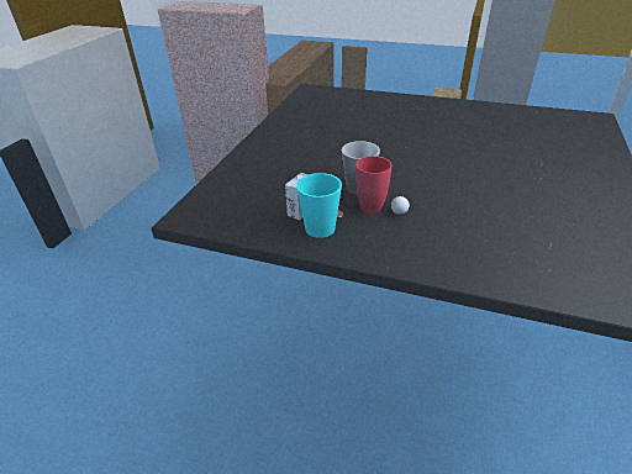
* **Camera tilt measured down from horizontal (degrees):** 38
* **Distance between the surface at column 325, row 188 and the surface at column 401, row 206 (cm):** 16
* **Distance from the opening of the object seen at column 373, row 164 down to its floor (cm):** 10
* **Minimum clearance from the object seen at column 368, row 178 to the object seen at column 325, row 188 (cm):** 5
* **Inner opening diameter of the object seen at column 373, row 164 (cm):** 7
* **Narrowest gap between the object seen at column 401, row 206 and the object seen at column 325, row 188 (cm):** 12
